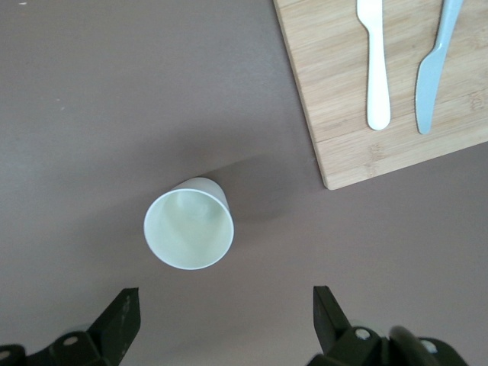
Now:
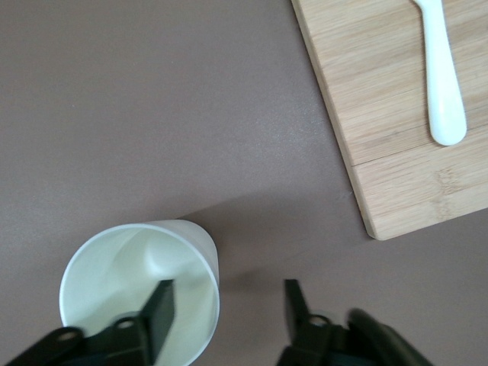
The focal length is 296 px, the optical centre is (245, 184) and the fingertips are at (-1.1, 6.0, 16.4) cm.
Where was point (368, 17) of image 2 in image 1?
[332, 36]
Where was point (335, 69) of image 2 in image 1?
[307, 75]
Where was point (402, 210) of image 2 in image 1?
[346, 171]
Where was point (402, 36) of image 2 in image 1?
[354, 51]
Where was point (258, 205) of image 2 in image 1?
[252, 166]
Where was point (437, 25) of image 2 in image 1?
[378, 44]
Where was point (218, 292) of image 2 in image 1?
[232, 223]
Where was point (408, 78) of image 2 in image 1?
[356, 82]
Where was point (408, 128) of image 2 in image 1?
[353, 117]
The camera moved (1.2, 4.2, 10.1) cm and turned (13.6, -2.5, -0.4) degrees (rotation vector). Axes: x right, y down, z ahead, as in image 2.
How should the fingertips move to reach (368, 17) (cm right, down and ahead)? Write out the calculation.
Same point in image 1: (332, 36)
Lens distortion: small
Corrected for the turn = (332, 36) rotated by (-13.6, 2.5, 0.4) degrees = (339, 115)
Parallax in y = 115 − 17 = 98 px
Pixels from centre = 115 − 184 = -69 px
Depth = (focal length × move down − pixels from centre × move ahead) ÷ parallax = (296 × 4.2 − (-69) × 10.1) ÷ 98 = (1243.2 − (-696.9)) ÷ 98 = 1940.1 ÷ 98 = 19.8 cm
Right of the camera = (x − centre x) × depth ÷ focal length = (368 − 245) × 19.8 ÷ 296 = 8.2 cm
Down from the camera = (y − centre y) × depth ÷ focal length = (17 − 184) × 19.8 ÷ 296 = -11.2 cm
Offset = (right, down, depth) − fingertips = (8.2, -11.2, 19.8) − (-1.1, 6.0, 16.4) = (9.3, -17.2, 3.4) cm
Would closing now pinch that exact spot? no
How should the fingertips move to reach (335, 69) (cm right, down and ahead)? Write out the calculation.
Same point in image 1: (307, 75)
Lens distortion: small
Corrected for the turn = (307, 75) rotated by (-13.6, 2.5, 0.4) degrees = (317, 149)
Parallax in y = 149 − 69 = 80 px
Pixels from centre = 149 − 184 = -35 px
Depth = (focal length × move down − pixels from centre × move ahead) ÷ parallax = (296 × 4.2 − (-35) × 10.1) ÷ 80 = (1243.2 − (-353.5)) ÷ 80 = 1596.7 ÷ 80 = 20.0 cm
Right of the camera = (x − centre x) × depth ÷ focal length = (335 − 245) × 20.0 ÷ 296 = 6.1 cm
Down from the camera = (y − centre y) × depth ÷ focal length = (69 − 184) × 20.0 ÷ 296 = -7.8 cm
Offset = (right, down, depth) − fingertips = (6.1, -7.8, 20.0) − (-1.1, 6.0, 16.4) = (7.2, -13.8, 3.6) cm
Would closing now pinch that exact spot? no
